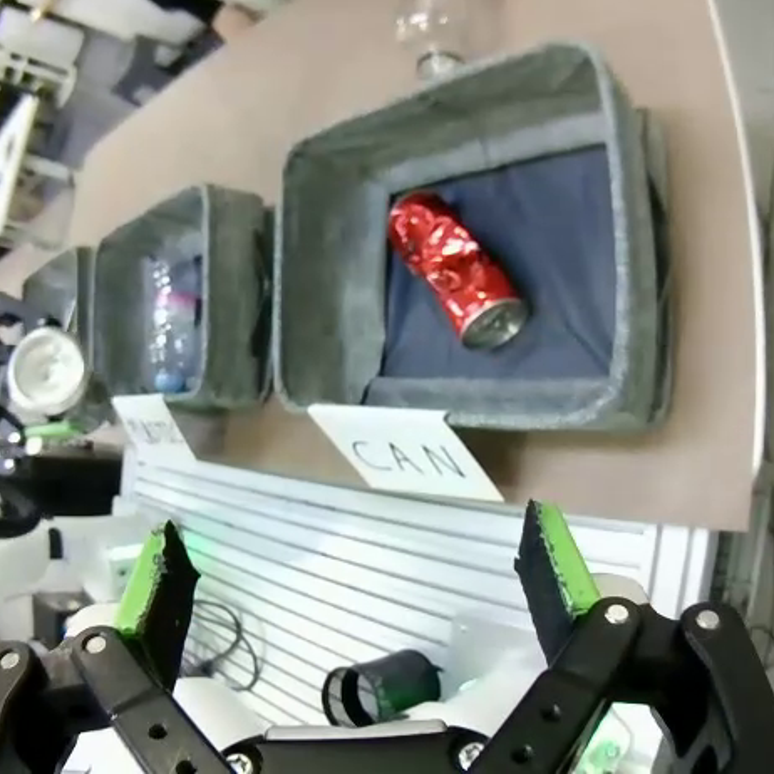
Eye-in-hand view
- open gripper how much for the red can at (478, 297) (m)?
- 0.045 m
- Along the viewing direction, how far away is the red can at (478, 297) (m)?
- 0.400 m
